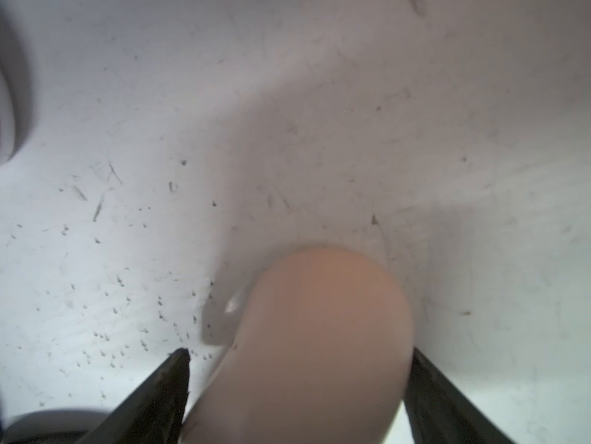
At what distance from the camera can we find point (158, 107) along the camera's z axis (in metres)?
0.081

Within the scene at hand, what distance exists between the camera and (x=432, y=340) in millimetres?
94

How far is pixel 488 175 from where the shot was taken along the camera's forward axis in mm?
77

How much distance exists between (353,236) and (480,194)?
0.042 metres

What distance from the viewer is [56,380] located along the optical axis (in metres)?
0.120

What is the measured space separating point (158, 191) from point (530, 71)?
0.393ft

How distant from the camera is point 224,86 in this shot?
77 mm

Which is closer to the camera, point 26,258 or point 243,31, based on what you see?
point 243,31

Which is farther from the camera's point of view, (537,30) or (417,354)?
(417,354)

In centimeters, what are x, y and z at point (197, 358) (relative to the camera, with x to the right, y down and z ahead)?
(-4.3, 5.5, 10.8)

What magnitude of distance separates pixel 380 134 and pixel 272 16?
0.045m

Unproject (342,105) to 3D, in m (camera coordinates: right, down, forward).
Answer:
(0.014, -0.033, 0.076)

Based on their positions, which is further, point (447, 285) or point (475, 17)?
point (447, 285)

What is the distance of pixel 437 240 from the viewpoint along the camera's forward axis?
0.084 m

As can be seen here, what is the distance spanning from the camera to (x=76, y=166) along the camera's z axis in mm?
89

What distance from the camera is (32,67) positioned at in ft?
0.266

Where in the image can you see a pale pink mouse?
(320,346)

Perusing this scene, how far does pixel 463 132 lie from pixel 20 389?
8.60 inches
